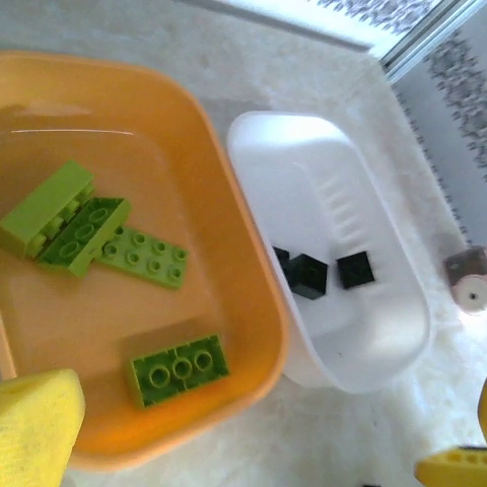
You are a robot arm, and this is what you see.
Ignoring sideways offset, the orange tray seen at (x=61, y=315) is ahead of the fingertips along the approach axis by 13.8cm.
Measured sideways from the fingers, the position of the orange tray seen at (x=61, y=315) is 14.0cm left.
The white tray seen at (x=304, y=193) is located 34.9cm from the end effector's fingertips.
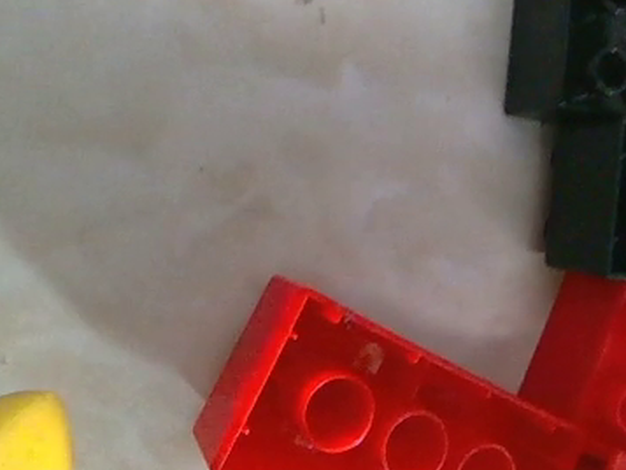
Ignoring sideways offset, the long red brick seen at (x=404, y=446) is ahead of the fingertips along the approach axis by 2.2cm.
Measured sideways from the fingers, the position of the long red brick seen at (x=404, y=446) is 0.9cm right.
